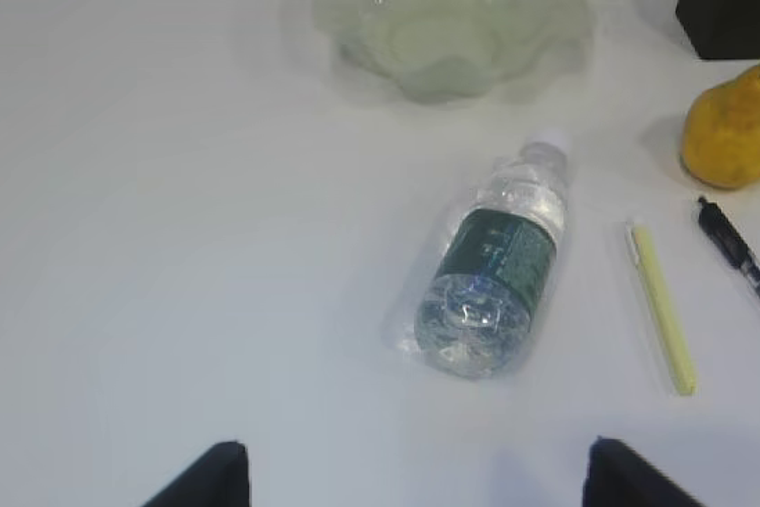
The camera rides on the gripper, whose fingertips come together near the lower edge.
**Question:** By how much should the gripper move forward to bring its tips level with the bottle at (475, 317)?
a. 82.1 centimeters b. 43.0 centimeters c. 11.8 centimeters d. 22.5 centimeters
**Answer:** d

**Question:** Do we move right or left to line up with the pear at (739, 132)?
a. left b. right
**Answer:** b

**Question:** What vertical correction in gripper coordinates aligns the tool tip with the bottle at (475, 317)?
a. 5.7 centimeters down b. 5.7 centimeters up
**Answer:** a

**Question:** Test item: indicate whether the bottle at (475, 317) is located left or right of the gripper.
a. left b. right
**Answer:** b

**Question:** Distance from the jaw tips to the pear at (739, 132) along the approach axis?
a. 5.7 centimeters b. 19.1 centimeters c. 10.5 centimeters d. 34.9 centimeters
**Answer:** d

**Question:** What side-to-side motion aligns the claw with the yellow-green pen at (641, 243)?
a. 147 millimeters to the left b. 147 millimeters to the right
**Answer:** b

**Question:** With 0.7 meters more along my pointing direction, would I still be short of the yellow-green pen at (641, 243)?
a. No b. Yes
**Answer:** a

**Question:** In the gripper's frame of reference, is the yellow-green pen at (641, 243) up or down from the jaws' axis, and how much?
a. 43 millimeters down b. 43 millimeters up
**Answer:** a

